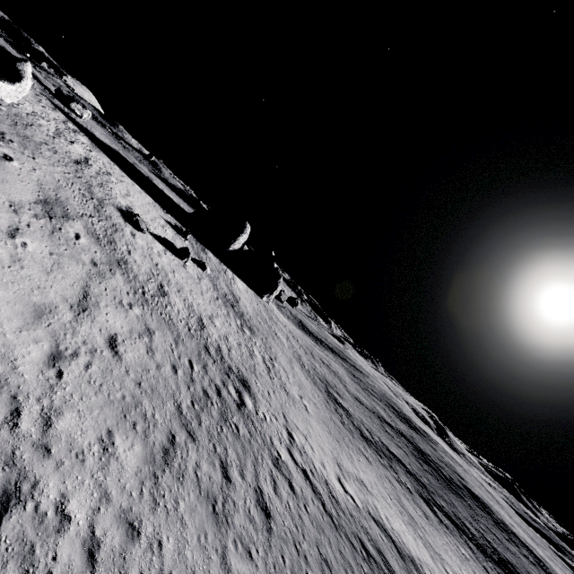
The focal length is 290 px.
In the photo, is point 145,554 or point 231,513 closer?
point 145,554

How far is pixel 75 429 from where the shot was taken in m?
7.53

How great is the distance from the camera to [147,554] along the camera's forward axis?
22.1 feet

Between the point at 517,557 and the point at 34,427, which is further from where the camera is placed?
the point at 517,557

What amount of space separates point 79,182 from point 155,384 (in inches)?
611

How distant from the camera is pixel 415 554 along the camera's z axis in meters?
18.4

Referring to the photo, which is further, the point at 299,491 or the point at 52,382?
the point at 299,491

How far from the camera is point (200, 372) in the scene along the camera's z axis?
15.3 m

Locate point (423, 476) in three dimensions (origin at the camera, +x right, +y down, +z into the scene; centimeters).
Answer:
(1719, 2384, 3606)

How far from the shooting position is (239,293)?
39219mm

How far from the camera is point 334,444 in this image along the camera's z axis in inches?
942

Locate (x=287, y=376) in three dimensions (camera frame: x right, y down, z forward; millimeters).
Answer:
(46, 9080, 29203)

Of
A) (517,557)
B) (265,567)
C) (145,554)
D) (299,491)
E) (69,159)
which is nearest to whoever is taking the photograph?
(145,554)

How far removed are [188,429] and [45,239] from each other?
9.86m

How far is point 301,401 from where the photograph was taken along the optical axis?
1039 inches

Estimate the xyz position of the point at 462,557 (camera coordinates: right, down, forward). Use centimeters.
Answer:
(1449, 2235, 2372)

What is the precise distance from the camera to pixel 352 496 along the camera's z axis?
18.5m

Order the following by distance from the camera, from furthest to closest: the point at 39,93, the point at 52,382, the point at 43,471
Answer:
the point at 39,93
the point at 52,382
the point at 43,471

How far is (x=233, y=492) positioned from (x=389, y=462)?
2741 centimetres

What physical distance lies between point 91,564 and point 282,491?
911cm

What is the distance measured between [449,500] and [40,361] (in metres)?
45.0

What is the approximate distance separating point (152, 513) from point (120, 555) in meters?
1.26

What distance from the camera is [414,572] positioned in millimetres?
16531
